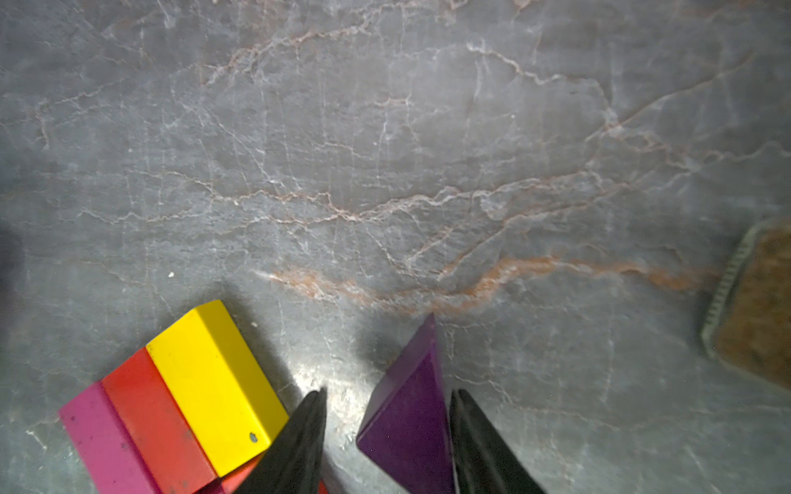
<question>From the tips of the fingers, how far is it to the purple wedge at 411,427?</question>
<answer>0.014 metres</answer>
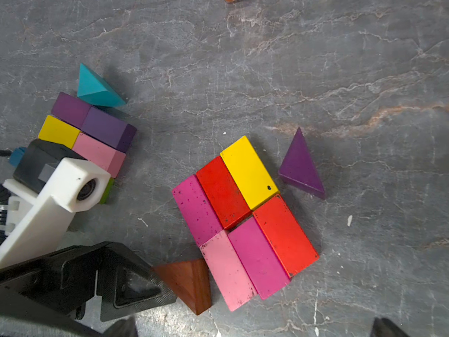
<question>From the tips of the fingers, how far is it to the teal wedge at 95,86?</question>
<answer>0.296 metres</answer>
